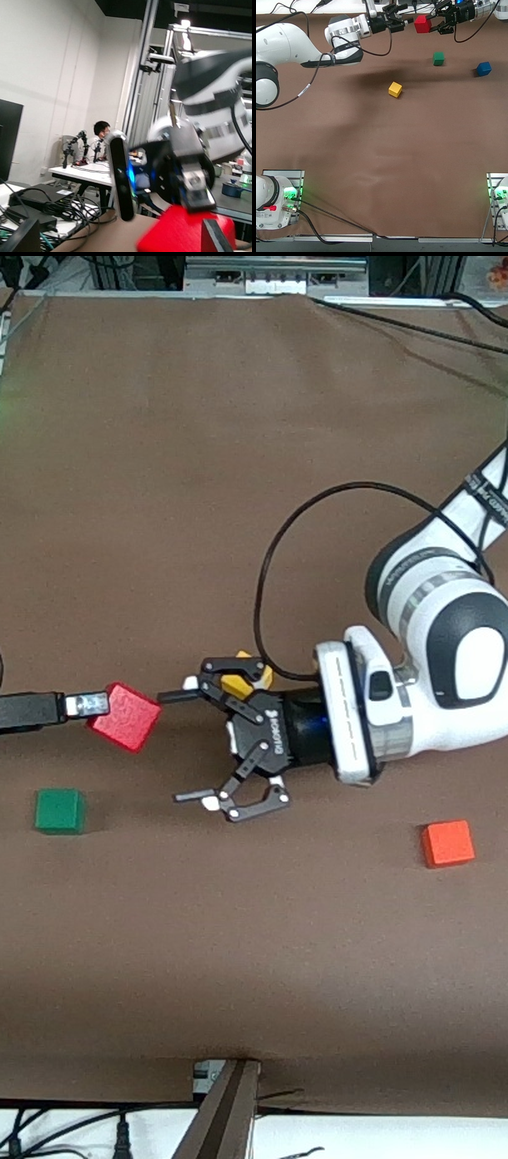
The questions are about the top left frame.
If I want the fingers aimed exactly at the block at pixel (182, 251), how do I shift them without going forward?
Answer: right: 0.045 m / down: 0.045 m
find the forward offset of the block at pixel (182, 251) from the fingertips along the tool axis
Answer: 0.048 m
